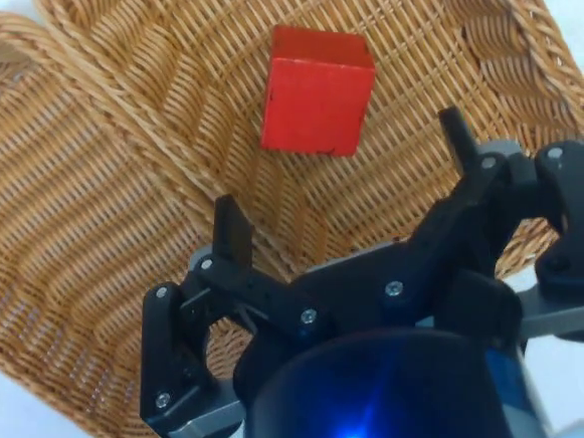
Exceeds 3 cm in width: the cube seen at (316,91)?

yep

